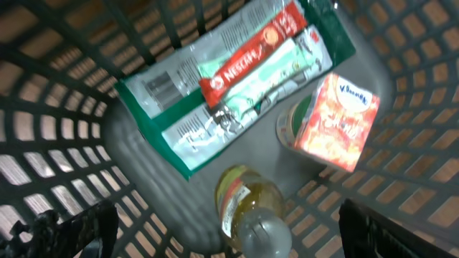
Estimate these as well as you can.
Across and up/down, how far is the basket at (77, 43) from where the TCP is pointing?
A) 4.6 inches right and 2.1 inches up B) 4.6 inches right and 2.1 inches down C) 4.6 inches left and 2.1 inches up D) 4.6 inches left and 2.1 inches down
C
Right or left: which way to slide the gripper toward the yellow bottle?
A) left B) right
B
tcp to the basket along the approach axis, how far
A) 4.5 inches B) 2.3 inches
A
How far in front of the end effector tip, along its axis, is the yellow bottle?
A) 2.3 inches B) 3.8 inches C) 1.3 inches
A
